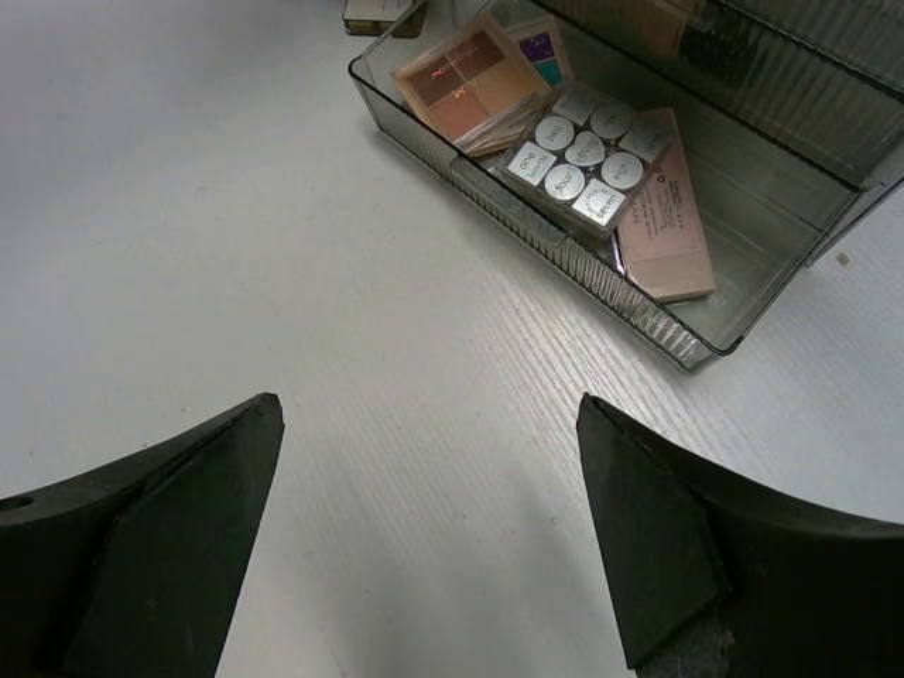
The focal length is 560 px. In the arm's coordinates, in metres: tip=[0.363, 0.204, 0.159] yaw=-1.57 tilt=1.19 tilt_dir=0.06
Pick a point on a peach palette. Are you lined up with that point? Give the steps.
Peach palette: pixel (475, 81)
Where the gripper would land if lowered straight down: (483, 459)
Offset right in the picture ≈ 0.001 m
Offset up in the picture ≈ 0.206 m
Picture right, in the arm's axes = (cos(yaw), sin(yaw)) = (cos(-1.57), sin(-1.57)) = (0.001, -1.000)
Picture up, in the arm's axes = (-sin(yaw), cos(yaw)) = (1.000, 0.001)
Move = offset right × picture right + offset up × picture up = 0.001 × (0.001, -1.000) + 0.206 × (1.000, 0.001) = (0.206, -0.001) m
Goal = tip + move = (0.363, 0.204) + (0.206, -0.001) = (0.569, 0.203) m
Distance to move = √(0.206² + (-0.001)²) = 0.206 m
Lined up (within 0.02 m)? 0.206 ≥ 0.02, so no
